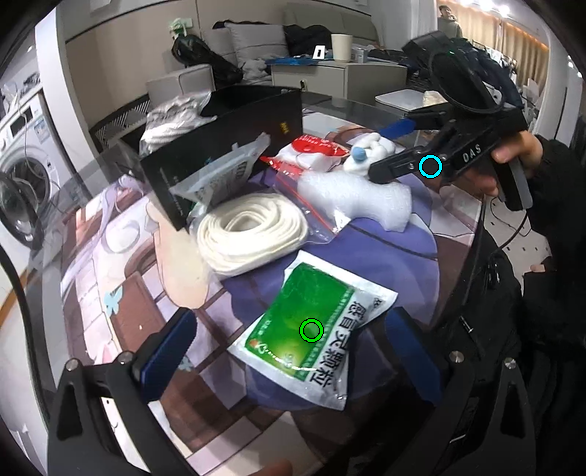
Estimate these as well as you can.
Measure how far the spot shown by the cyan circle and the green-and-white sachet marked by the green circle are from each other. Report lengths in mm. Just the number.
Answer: 137
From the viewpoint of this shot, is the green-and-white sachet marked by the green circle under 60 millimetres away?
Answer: no
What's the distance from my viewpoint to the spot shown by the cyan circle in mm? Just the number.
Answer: 133
